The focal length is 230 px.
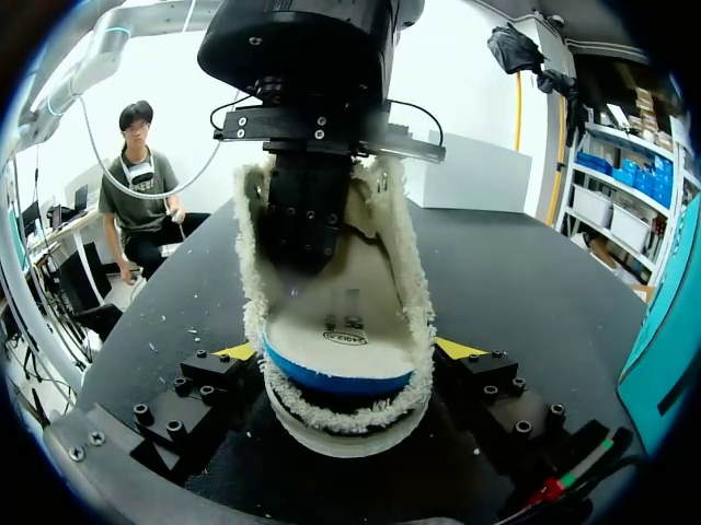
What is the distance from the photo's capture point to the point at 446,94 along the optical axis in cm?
126.3

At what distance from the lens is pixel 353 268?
0.124m

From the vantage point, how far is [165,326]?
0.129 meters

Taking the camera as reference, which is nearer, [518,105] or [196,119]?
[518,105]

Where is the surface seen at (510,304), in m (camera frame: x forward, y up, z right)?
(0.162, -0.039, 0.136)

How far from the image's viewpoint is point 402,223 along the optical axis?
4.06 inches

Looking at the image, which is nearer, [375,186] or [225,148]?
[375,186]

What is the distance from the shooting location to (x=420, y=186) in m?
0.393

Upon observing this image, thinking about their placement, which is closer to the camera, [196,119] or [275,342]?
[275,342]

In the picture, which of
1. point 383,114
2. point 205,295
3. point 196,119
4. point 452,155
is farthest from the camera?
point 196,119

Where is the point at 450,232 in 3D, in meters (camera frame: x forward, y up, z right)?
(0.296, 0.038, 0.135)

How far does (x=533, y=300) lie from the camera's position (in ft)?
0.540

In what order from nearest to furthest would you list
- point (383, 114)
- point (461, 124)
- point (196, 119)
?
point (383, 114), point (196, 119), point (461, 124)

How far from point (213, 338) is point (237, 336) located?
1.8 centimetres

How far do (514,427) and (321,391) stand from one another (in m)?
0.061

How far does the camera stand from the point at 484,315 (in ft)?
0.504

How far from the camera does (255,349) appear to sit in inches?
3.40

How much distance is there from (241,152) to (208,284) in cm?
147.4

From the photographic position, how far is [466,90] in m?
1.241

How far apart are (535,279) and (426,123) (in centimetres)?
155.8

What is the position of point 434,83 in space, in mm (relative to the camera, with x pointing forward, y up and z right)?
(1217, 1257, 584)

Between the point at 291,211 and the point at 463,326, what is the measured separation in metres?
0.135

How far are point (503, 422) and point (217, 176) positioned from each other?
1.750 m
